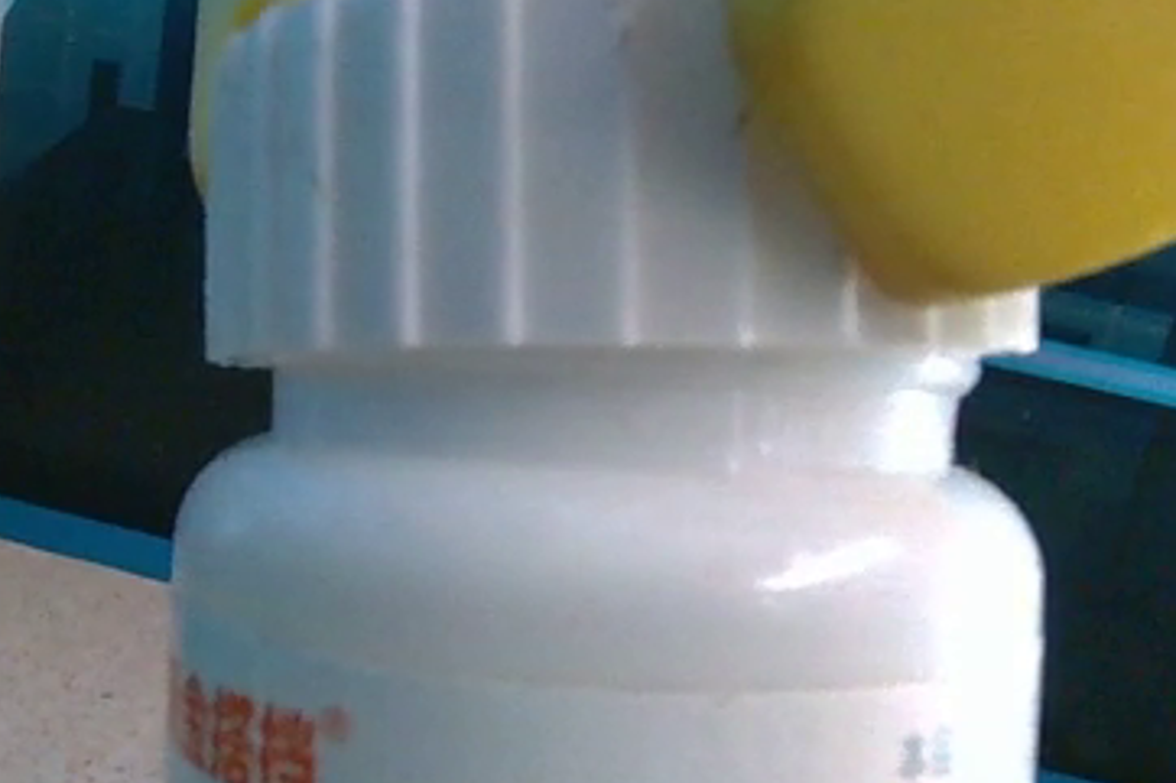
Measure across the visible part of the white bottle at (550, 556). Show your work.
True size ≈ 4.0 cm
Opposite edges: (177, 550), (1038, 566)
Apparent size = √((1038 - 177)² + (566 - 550)²) = 861 px
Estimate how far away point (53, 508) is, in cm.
74.3
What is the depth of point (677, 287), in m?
0.048
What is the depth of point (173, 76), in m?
0.666
